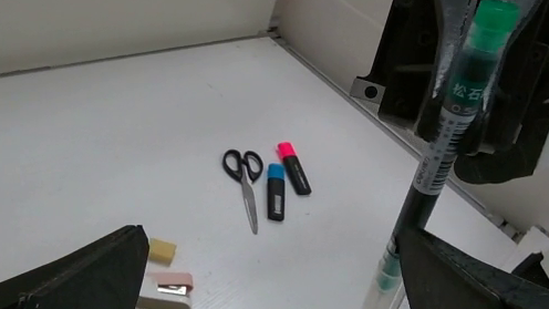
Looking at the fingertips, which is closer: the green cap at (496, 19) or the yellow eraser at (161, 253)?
The green cap.
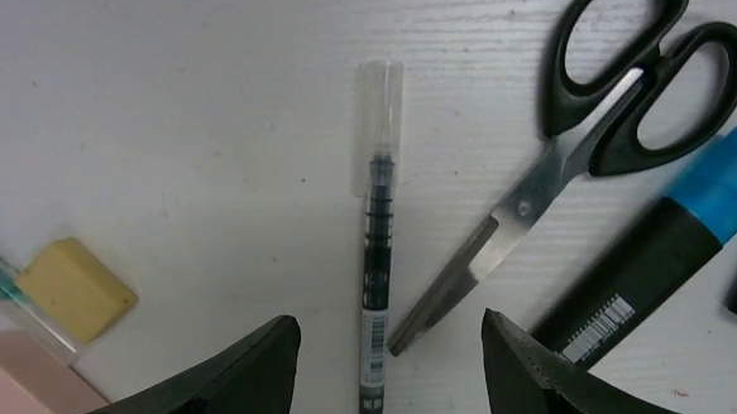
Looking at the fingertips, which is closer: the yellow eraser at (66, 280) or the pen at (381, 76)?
The pen.
